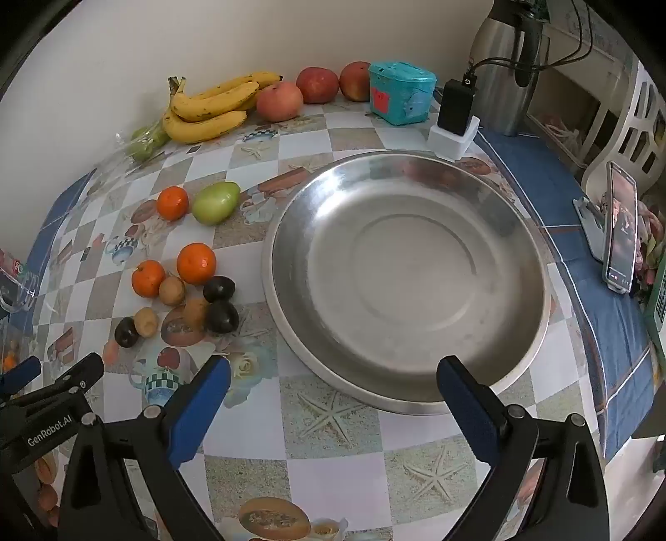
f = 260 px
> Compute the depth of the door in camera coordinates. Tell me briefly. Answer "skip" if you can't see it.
skip
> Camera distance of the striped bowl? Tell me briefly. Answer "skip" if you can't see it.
skip
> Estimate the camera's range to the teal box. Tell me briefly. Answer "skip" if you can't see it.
The depth at the teal box is 0.260 m.
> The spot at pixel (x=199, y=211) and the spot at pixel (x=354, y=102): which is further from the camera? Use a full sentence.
Depth comparison of the spot at pixel (x=199, y=211) and the spot at pixel (x=354, y=102): the farther is the spot at pixel (x=354, y=102).
